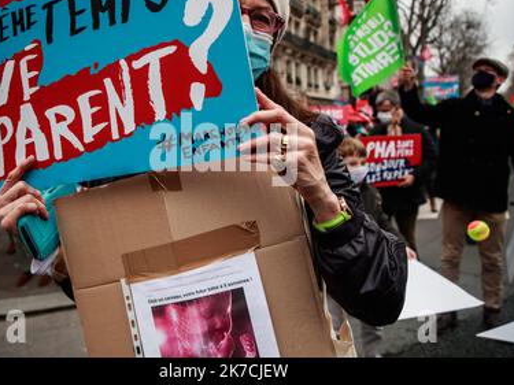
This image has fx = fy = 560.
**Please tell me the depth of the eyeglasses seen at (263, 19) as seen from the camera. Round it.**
126 centimeters

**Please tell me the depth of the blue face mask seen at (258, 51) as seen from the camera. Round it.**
120 centimeters

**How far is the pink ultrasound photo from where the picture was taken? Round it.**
104 centimeters

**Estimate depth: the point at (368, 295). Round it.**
107 centimeters

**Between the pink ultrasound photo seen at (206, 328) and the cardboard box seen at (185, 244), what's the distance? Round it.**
16 centimeters

